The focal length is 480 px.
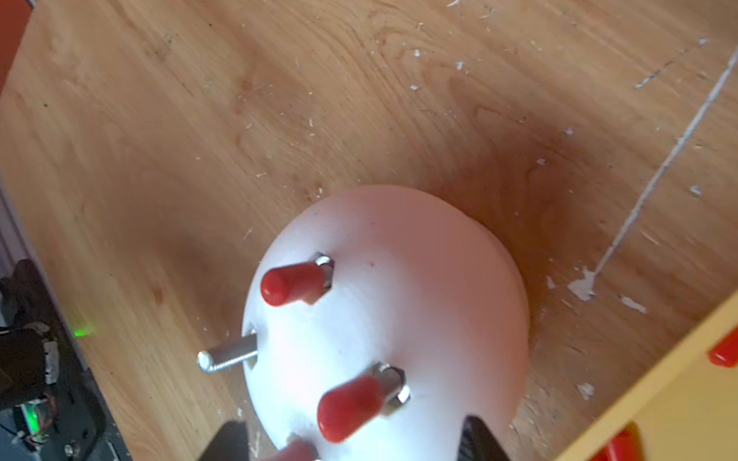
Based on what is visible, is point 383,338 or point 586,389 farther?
point 586,389

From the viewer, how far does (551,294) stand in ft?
0.783

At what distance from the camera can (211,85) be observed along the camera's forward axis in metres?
0.352

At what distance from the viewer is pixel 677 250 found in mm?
212

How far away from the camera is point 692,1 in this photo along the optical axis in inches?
7.94

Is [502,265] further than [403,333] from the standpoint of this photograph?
Yes

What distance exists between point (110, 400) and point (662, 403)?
411mm

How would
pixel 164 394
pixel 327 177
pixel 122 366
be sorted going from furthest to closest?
1. pixel 122 366
2. pixel 164 394
3. pixel 327 177

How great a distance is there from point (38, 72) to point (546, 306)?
53.6 cm

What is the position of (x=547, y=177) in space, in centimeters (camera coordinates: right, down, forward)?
(8.7, -2.5, 23.6)

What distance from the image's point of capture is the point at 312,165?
308mm

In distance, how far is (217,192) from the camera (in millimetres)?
352

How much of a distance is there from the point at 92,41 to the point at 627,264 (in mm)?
469

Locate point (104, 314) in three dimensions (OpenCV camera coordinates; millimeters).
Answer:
(-235, 68, 428)

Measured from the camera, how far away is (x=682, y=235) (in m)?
0.210

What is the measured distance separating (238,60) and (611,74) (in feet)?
0.801

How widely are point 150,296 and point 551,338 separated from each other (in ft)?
1.012

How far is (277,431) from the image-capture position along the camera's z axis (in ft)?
0.589

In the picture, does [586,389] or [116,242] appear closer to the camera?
[586,389]

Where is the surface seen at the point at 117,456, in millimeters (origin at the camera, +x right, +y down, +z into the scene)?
(-216, 178, 426)

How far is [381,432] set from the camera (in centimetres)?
16.3

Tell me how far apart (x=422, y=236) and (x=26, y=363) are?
0.427 metres

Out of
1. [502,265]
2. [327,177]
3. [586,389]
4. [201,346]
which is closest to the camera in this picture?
[502,265]
